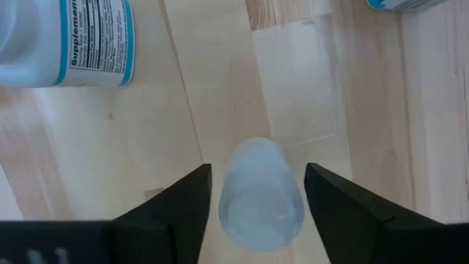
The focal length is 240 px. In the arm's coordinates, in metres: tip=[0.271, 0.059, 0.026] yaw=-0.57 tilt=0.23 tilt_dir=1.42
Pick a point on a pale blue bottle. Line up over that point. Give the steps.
Pale blue bottle: at (261, 192)
Where the gripper would land: (260, 174)
Offset right in the picture: about 0.000 m
Offset up in the picture: about 0.000 m
Picture right, in the arm's axes = (cos(yaw), sin(yaw)) = (cos(-0.57), sin(-0.57)) = (0.842, -0.540)
Picture up, in the arm's axes = (-sin(yaw), cos(yaw)) = (0.540, 0.842)
Move = offset right * picture right + offset up * picture up = 0.000 * (0.842, -0.540) + 0.000 * (0.540, 0.842) = (0.000, 0.000) m
Target = tip + move = (0.271, 0.059) + (0.000, 0.000) = (0.271, 0.059) m
Length of the move = sqrt(0.000^2 + 0.000^2) = 0.000 m
Lined up already (within 0.02 m)? 0.000 < 0.02, so yes
